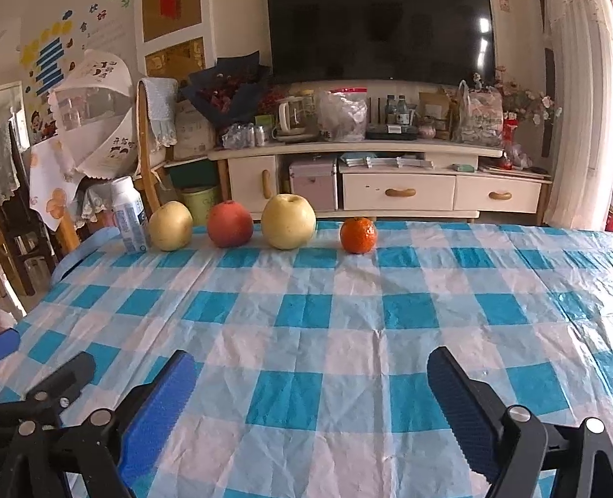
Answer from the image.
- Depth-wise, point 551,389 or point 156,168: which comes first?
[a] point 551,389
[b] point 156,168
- a
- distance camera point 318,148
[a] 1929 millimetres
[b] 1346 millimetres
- b
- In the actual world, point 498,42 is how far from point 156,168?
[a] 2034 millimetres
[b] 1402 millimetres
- a
